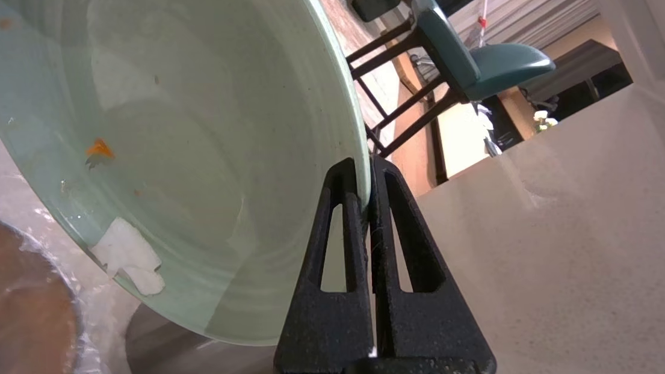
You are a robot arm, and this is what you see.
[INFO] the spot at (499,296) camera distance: 48.9 centimetres.
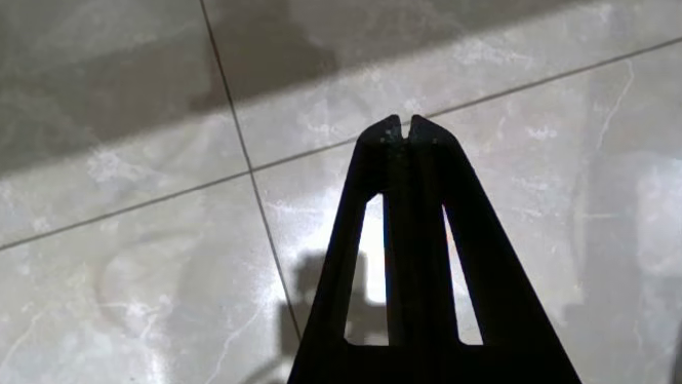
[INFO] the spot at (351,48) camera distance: 74.5 centimetres.
